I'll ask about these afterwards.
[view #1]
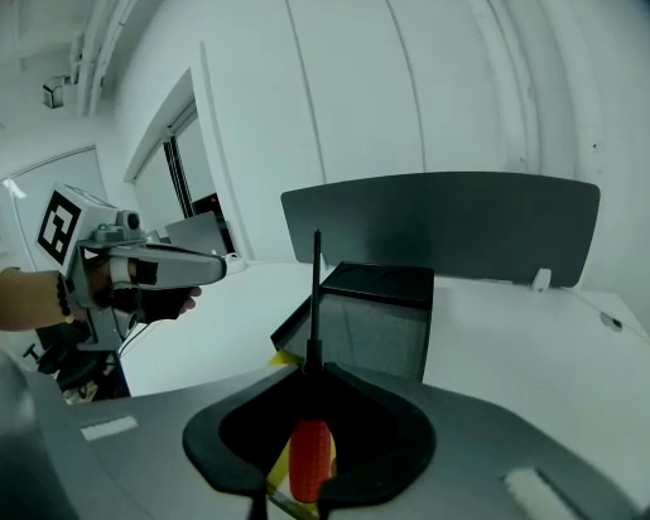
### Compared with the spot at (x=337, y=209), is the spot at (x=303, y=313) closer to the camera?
yep

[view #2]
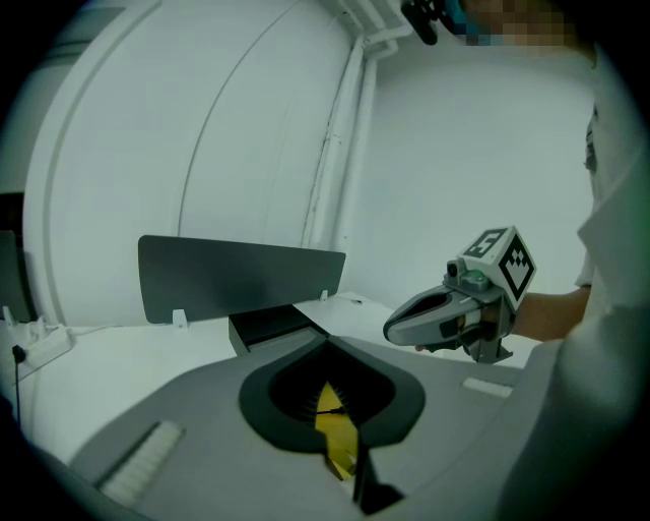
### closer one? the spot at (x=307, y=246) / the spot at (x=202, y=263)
spot at (x=202, y=263)

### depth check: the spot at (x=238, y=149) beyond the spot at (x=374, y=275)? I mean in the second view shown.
nope

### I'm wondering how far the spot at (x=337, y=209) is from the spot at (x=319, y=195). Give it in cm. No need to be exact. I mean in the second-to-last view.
7

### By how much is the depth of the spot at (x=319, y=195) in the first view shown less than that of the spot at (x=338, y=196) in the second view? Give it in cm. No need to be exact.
37

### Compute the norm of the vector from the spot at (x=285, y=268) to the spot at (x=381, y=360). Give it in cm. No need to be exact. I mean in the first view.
51

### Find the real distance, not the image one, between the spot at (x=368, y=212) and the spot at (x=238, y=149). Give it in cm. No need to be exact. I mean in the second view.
79

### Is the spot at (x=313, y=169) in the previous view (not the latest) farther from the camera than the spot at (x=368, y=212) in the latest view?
nope

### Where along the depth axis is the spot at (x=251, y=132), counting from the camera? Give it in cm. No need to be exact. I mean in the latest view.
43

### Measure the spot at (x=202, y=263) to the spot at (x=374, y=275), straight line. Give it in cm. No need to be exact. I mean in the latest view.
86

